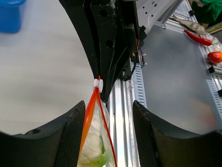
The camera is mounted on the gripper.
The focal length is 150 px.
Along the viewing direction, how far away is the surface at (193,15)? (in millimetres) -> 959 mm
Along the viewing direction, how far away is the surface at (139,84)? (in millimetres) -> 521 mm
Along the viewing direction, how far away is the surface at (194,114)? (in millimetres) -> 543 mm
